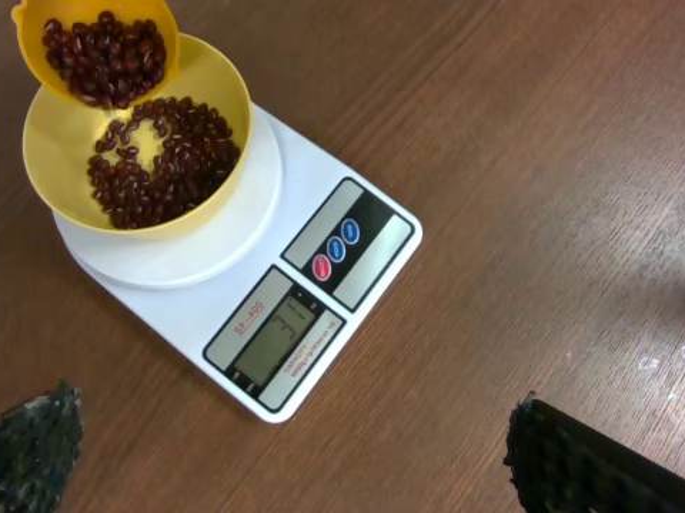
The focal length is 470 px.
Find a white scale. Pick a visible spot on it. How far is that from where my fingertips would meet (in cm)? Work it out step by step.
Where the fingertips would meet: pixel (297, 421), depth: about 9.5 cm
White scale: pixel (254, 291), depth: about 27.5 cm
Ahead = object depth - fingertip depth = 27.5 - 9.5 = 18.0 cm
Right of the fingertips: about -2.7 cm
Down from the fingertips: about -1.4 cm
Total distance = sqrt(ahead^2 + right^2 + down^2) = sqrt(18.0^2 + (-2.7)^2 + (-1.4)^2) = 18.3 cm
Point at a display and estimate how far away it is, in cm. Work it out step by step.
Position in the image: (290, 321)
Edges: (247, 375), (302, 305)
Apparent span = sqrt((302 - 247)^2 + (375 - 305)^2) = 89 px
Physical span: about 5.2 cm
Distance from the camera = focal length * physical span / apparent span = 470 * 5.2 / 89 = 27.5 cm
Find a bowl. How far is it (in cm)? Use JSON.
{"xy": [64, 126], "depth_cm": 26.1}
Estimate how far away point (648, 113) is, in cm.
32.5
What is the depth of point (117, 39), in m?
0.202
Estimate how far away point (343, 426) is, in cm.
27.3
